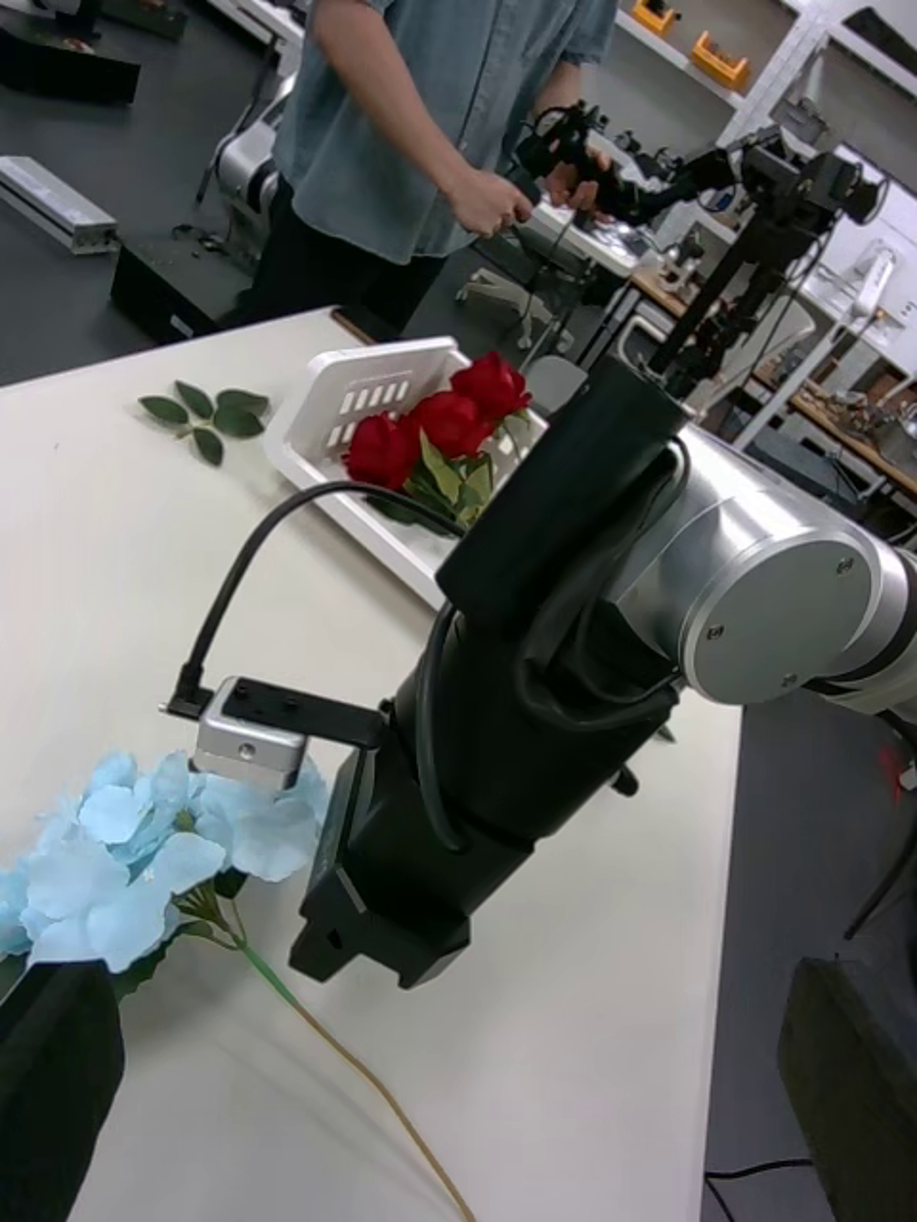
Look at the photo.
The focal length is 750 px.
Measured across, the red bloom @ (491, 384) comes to 6.4 cm.
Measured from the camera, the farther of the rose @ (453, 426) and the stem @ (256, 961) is the rose.
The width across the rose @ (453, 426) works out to 7.4 cm.
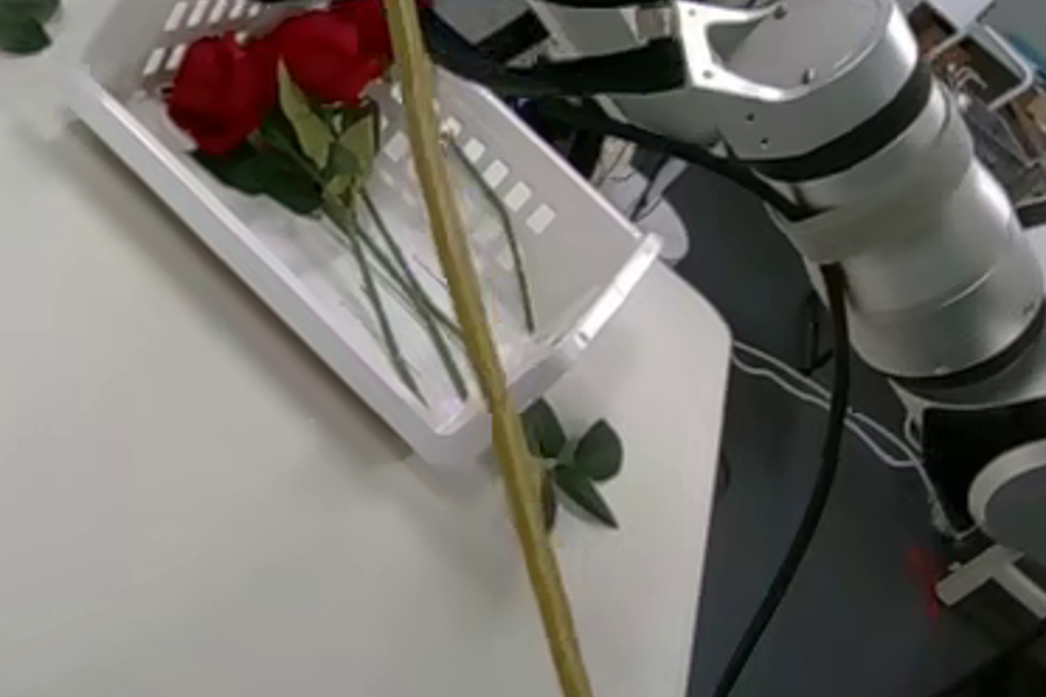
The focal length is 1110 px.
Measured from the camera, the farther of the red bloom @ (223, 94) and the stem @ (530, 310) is the stem.
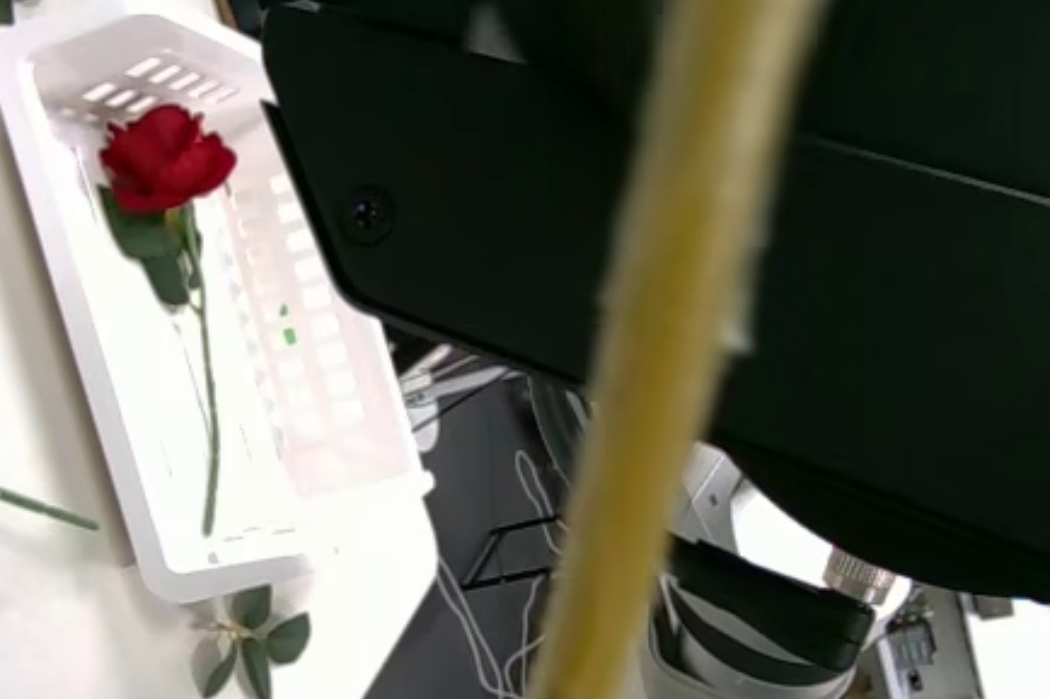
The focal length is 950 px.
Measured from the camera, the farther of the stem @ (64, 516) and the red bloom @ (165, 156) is the red bloom.
